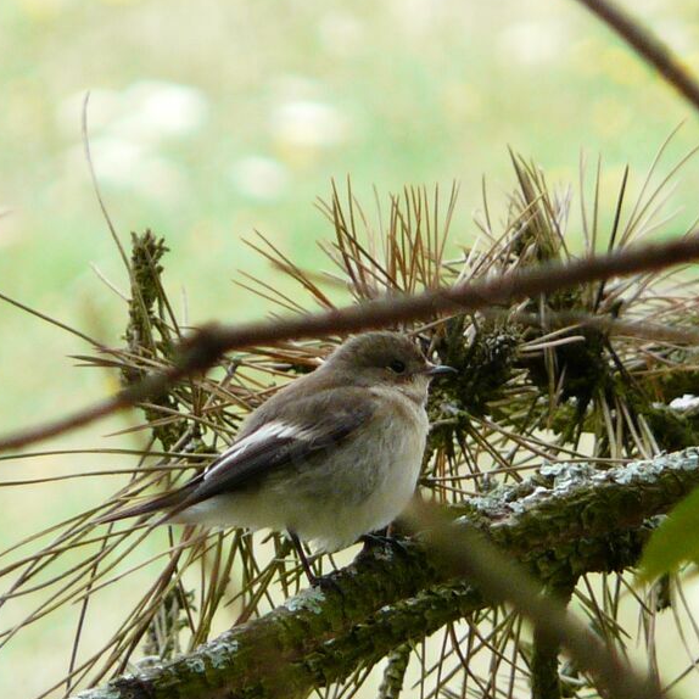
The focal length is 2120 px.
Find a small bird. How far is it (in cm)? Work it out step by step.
Position in the image: (320, 451)
Endpoints: (101, 521), (452, 369)
Apparent size = √((452 - 101)² + (521 - 369)²) = 382 px
Real size ≈ 12.3 cm
Distance from the camera = focal length · real size / apparent size = 2120 · 12.3 / 382 = 68.3 cm
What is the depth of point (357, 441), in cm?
71.7
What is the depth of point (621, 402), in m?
0.575
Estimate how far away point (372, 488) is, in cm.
69.2
